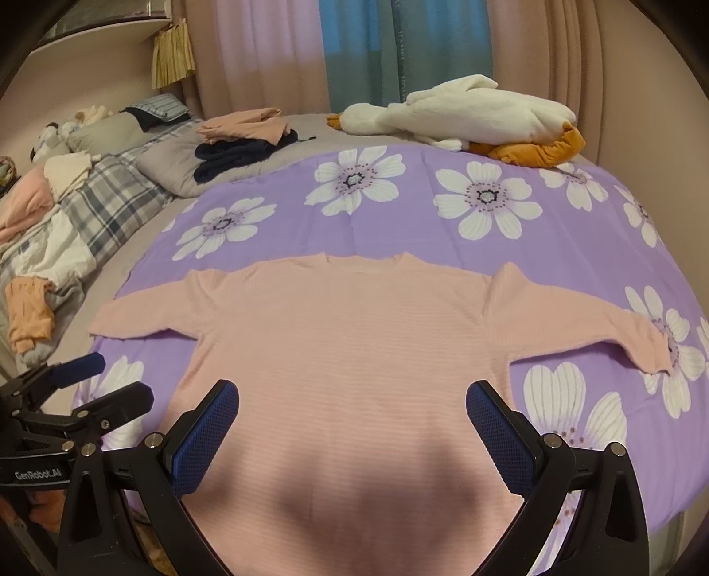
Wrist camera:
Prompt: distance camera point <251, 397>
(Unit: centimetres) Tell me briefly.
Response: The camera is 26.4 cm from point <251, 397>.

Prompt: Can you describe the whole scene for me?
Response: A pink long-sleeved top is spread flat on a bed with a purple cover patterned with white flowers, and dark gripper jaws reach in from the bottom. Folded clothes and a white and orange plush item sit toward the back of the bed, with more clothes and plaid bedding on the left. Curtains hang behind it all.

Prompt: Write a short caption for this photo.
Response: Pink top spread on a floral bed

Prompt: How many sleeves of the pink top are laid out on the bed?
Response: Two sleeves are laid out, one on each side.

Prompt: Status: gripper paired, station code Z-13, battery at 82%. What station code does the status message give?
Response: The station code is Z-13.

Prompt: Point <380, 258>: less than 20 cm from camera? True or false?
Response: False.

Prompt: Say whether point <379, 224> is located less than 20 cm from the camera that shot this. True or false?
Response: False.

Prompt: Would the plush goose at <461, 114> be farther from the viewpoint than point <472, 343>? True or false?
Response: True.

